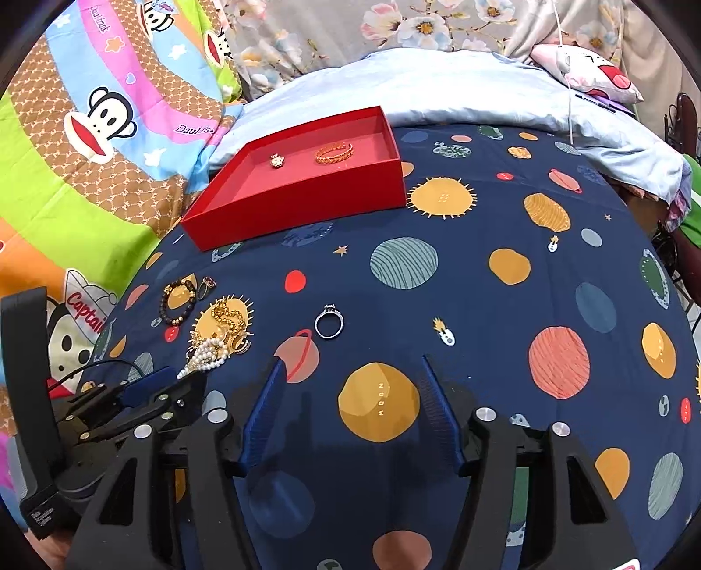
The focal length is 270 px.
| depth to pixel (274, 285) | 22.1cm. |
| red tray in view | Yes. |
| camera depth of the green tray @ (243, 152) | Not found. |
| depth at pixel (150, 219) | 35.7cm. |
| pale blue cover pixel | (438, 88) |
